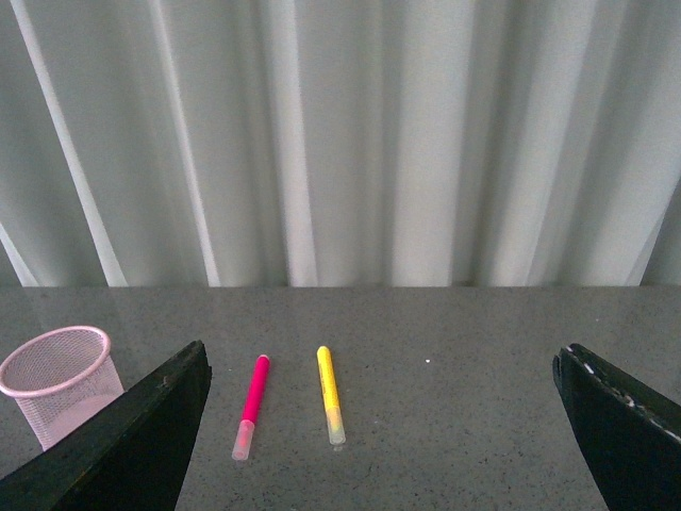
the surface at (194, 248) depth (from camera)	26.7 in
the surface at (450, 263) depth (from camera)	25.5 in
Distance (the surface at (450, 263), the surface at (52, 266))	25.0 in
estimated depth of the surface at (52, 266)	26.8 in
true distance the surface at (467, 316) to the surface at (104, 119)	21.9 in
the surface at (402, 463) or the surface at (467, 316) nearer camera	the surface at (402, 463)
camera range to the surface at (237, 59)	21.1 in
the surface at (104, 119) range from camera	21.9 in
